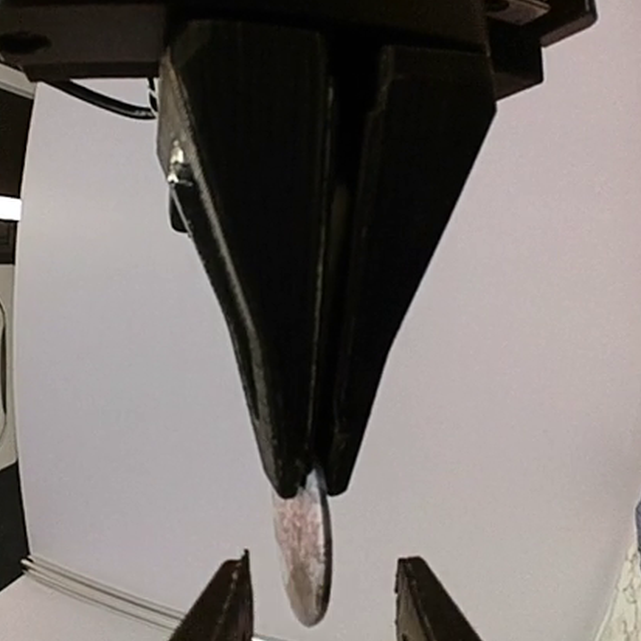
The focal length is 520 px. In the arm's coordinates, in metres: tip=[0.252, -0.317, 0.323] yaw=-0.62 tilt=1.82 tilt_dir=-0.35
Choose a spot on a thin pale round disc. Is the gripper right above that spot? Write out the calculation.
Thin pale round disc: at (303, 534)
Where the gripper would land: (324, 579)
Error right in the picture ≈ 0.006 m (measured in the arm's xy plane; from this camera angle, the point appears left of the landing spot)
Error up in the picture ≈ -0.005 m (measured in the arm's xy plane; from this camera angle, the point appears above the landing spot)
Picture right, in the arm's axes = (cos(yaw), sin(yaw)) = (cos(-0.62), sin(-0.62)) = (0.814, -0.581)
Picture up, in the arm's axes = (-sin(yaw), cos(yaw)) = (0.581, 0.814)
Move = error right × picture right + error up × picture up = 0.006 × (0.814, -0.581) + (-0.005) × (0.581, 0.814) = (0.002, -0.008) m
Target = tip + move = (0.252, -0.317) + (0.002, -0.008) = (0.254, -0.325) m
Distance to move = √(0.002² + (-0.008)²) = 0.008 m
Lined up (within 0.02 m)? 0.008 < 0.02, so yes
